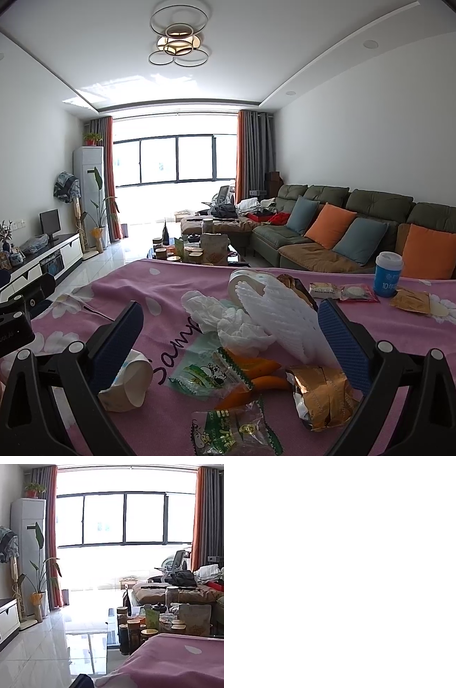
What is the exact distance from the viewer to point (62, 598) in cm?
378.9

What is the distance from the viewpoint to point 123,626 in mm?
1253

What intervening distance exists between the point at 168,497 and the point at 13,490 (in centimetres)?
315.0

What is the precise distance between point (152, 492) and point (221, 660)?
485.8 cm

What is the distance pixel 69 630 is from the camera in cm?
273.2

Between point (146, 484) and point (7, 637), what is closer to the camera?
point (7, 637)

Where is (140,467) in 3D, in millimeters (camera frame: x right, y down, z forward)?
(353, -1777, 3624)

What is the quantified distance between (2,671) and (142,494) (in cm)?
422.4

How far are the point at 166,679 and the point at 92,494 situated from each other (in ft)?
16.32

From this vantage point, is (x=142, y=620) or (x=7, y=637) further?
(x=7, y=637)

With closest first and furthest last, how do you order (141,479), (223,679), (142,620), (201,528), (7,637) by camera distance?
(223,679), (142,620), (7,637), (201,528), (141,479)

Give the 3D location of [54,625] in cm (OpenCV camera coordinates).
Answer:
(-77.2, 59.4, 297.6)

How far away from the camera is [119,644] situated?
1343mm

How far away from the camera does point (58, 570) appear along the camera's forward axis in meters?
3.50

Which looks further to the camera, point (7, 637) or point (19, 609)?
point (19, 609)

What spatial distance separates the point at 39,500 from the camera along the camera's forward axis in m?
3.29

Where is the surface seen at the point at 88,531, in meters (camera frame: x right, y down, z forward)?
(-0.529, -0.930, 4.986)

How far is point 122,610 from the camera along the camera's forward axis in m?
1.43

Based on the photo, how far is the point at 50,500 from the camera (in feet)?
11.56

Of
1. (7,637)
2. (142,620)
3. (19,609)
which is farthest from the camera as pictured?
(19,609)

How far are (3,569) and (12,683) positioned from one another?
5.919ft

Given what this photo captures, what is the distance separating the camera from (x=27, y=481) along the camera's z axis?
3.59 meters

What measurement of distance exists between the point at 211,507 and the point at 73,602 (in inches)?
107.54
